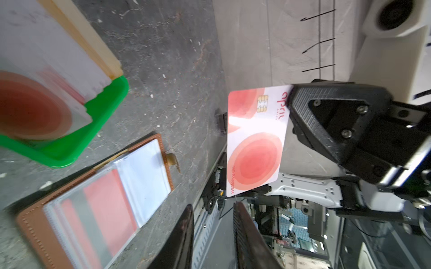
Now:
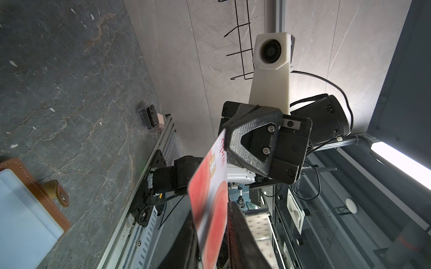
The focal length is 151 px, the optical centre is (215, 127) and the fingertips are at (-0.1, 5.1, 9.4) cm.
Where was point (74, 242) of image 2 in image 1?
[172, 202]
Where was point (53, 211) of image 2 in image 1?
[168, 174]
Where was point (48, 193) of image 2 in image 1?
[168, 161]
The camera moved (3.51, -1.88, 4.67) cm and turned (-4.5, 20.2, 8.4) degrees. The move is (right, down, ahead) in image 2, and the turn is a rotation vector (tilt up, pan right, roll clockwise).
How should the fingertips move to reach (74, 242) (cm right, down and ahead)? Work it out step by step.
Same point in image 1: (172, 202)
Lens distortion: small
Corrected for the turn = (172, 202) rotated by (4.5, -20.2, -8.4) degrees = (122, 209)
Disparity in x = 122 - 74 = 48 px
Pixels from centre = 122 - 215 = -93 px
Depth = (focal length * move right - pixels from centre * move ahead) / disparity = (151 * 3.51 - (-93) * 4.67) / 48 = (530.01 - (-434.31)) / 48 = 964.32 / 48 = 20.1 cm
Right of the camera: about -18.8 cm
Down from the camera: about 14.4 cm
Offset = (right, down, depth) - fingertips = (-18.8, 14.4, 20.1) - (-0.1, 5.1, 9.4) = (-18.7, 9.3, 10.7) cm
Would the fingertips close on that exact spot? no
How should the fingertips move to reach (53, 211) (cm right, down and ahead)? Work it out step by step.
Same point in image 1: (168, 174)
Lens distortion: small
Corrected for the turn = (168, 174) rotated by (4.5, -20.2, -8.4) degrees = (110, 180)
Disparity in x = 110 - 53 = 57 px
Pixels from centre = 110 - 215 = -105 px
Depth = (focal length * move right - pixels from centre * move ahead) / disparity = (151 * 3.51 - (-105) * 4.67) / 57 = (530.01 - (-490.35)) / 57 = 1020.36 / 57 = 17.9 cm
Right of the camera: about -19.1 cm
Down from the camera: about 9.4 cm
Offset = (right, down, depth) - fingertips = (-19.1, 9.4, 17.9) - (-0.1, 5.1, 9.4) = (-19.0, 4.3, 8.5) cm
Would the fingertips close on that exact spot? no
